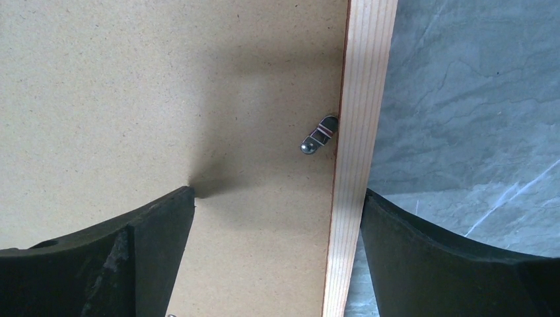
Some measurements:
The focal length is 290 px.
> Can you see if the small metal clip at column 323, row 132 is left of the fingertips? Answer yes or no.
No
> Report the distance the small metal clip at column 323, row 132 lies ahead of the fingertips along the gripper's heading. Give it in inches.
0.5 in
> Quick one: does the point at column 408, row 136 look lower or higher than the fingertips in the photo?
Higher
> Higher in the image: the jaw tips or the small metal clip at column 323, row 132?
The small metal clip at column 323, row 132
